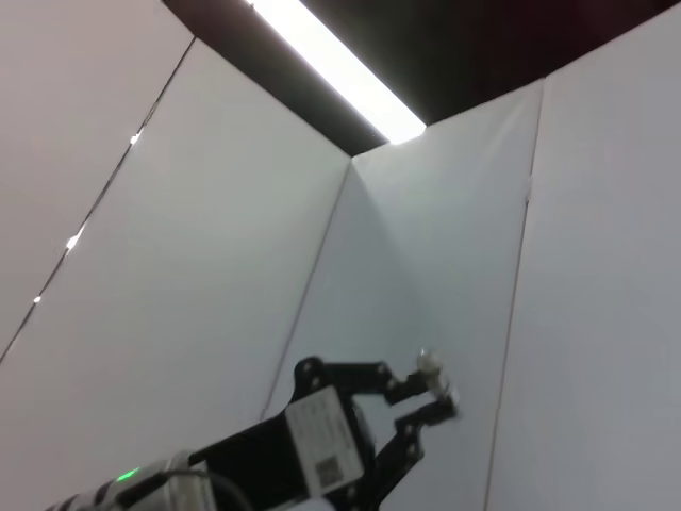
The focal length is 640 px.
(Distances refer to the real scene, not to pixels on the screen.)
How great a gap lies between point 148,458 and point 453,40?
2.47 meters

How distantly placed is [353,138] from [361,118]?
119mm

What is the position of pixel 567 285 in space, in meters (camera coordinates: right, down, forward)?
(0.248, 0.032, 0.731)

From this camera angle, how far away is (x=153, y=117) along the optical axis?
3.205ft

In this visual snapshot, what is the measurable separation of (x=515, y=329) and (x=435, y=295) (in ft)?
0.49

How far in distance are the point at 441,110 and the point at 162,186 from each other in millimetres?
2430

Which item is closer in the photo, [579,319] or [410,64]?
[579,319]

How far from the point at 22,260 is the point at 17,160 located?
0.13 m

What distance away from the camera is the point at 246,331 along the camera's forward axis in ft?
3.27

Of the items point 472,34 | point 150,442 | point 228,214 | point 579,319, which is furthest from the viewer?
point 472,34

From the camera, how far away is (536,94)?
975mm

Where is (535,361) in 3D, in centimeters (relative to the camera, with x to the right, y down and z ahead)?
(20.5, 11.4, 70.7)

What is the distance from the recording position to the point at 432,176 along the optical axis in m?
1.04

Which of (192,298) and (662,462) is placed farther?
(192,298)

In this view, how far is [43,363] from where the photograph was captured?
80.1 cm

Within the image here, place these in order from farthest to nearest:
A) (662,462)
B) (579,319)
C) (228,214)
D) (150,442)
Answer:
(228,214) > (150,442) > (579,319) > (662,462)

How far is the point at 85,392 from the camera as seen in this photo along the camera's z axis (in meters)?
0.82

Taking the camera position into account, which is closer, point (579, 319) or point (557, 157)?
point (579, 319)

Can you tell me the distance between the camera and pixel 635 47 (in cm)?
87.3

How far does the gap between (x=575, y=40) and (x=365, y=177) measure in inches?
77.06

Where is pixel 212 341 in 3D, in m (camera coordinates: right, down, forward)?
(-0.200, 0.124, 0.954)

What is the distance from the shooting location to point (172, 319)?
3.034ft

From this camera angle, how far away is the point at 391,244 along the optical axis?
3.322 ft
